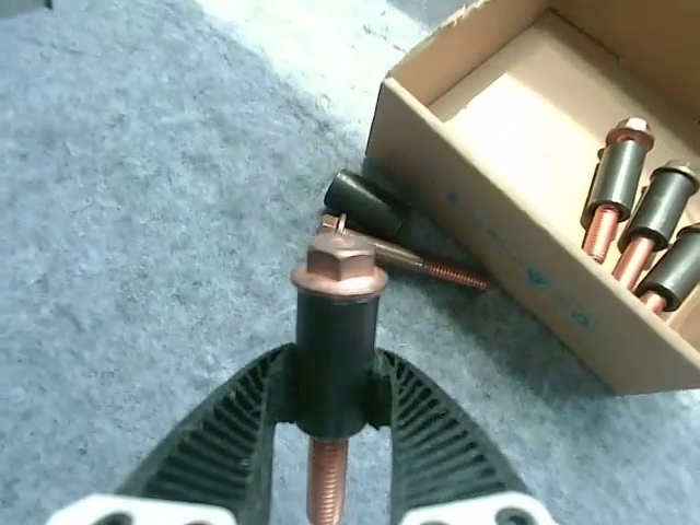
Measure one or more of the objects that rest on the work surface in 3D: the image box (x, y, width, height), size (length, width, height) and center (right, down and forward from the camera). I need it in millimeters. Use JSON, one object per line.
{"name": "copper bolt", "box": [606, 117, 49, 36], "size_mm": [19, 11, 22], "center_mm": [133, -58, 235]}

